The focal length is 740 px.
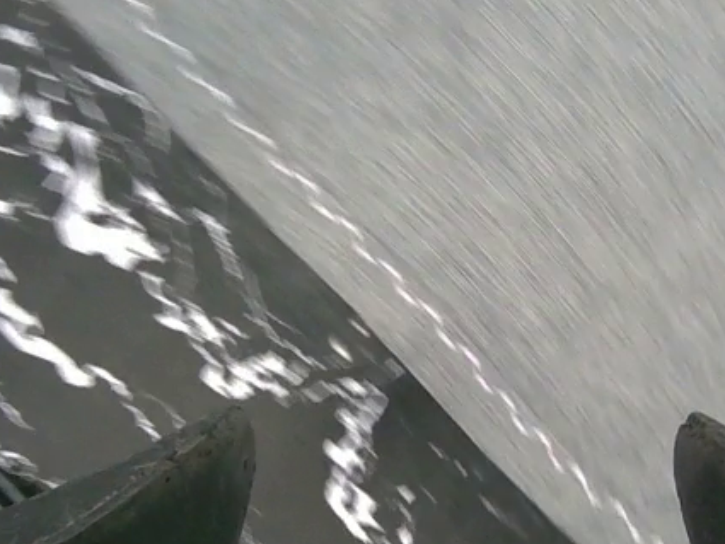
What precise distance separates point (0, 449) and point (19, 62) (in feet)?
0.512

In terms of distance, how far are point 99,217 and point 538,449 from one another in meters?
0.197

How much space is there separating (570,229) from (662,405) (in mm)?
79

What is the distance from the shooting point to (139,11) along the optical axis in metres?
0.303

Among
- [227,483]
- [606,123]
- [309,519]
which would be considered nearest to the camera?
[227,483]

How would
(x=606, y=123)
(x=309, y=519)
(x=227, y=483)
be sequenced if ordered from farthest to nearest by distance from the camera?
(x=309, y=519)
(x=606, y=123)
(x=227, y=483)

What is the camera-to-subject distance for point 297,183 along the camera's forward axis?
0.296 meters

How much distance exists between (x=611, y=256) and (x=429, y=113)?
8.9 cm

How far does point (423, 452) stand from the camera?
0.963ft

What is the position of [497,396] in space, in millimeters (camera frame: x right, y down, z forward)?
(54, 49, 287)

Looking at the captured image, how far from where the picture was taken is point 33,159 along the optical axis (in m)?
0.315

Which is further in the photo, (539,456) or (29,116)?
(29,116)

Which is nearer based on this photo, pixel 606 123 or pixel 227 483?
pixel 227 483

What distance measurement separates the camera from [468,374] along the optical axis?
288mm

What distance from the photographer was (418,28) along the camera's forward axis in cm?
28.4

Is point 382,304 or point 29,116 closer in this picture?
point 382,304

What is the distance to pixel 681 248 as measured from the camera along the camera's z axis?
271 millimetres

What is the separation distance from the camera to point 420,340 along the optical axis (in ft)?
0.954

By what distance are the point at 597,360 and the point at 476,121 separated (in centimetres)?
10.4

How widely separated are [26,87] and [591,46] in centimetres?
21.8

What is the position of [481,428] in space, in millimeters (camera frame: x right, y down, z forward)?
(48, 63, 288)

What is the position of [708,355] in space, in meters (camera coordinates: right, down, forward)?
(0.136, 0.032, 0.271)

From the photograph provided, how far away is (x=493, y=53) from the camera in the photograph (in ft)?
0.920
